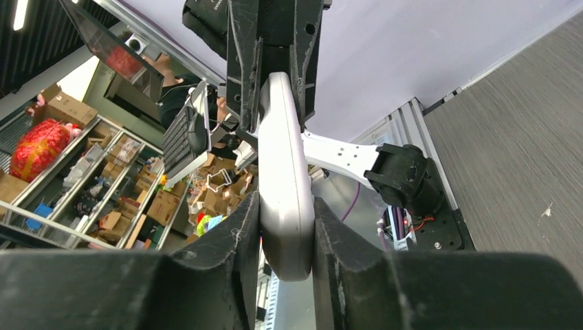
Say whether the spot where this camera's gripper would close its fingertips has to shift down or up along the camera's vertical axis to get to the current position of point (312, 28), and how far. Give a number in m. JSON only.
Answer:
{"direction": "up", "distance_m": 0.112}

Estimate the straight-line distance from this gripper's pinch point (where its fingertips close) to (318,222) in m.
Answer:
0.046

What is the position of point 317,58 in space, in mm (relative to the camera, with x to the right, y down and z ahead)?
(19, -84, 232)

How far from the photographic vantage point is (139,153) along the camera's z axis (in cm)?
394.2

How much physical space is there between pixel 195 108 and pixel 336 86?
1.162 feet

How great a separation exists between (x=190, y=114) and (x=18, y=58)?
3983 mm

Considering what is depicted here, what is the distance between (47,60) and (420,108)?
4811mm

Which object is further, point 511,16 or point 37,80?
point 37,80

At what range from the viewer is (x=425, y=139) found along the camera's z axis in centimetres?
62.5

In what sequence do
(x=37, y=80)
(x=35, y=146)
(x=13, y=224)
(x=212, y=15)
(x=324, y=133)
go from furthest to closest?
1. (x=37, y=80)
2. (x=35, y=146)
3. (x=13, y=224)
4. (x=324, y=133)
5. (x=212, y=15)

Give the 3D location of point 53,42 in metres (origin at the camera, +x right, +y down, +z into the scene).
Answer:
(-3.000, -1.551, 3.689)

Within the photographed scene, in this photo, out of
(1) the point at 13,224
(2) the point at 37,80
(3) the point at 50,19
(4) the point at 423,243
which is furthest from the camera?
(2) the point at 37,80

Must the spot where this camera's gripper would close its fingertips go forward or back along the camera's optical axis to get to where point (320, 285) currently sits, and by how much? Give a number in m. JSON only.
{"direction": "back", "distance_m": 0.060}

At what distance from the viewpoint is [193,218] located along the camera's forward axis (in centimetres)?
354.8

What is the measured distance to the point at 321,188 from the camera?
0.839 m

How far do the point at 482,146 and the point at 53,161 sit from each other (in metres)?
3.916

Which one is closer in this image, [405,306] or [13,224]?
[405,306]

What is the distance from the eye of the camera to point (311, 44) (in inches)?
7.83

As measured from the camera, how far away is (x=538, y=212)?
0.393 metres

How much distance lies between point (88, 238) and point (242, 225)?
143.44 inches

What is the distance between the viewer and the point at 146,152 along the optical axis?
4.090 meters

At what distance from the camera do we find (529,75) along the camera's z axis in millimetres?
515

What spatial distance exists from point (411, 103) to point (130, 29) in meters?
0.674

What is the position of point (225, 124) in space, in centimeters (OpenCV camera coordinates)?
(-18.4, -11.4, 81.1)

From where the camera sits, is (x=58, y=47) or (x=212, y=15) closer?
(x=212, y=15)

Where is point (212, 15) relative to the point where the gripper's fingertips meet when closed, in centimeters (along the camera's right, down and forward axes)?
(-7.4, -16.2, 13.5)

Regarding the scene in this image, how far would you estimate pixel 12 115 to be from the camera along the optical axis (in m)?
3.407
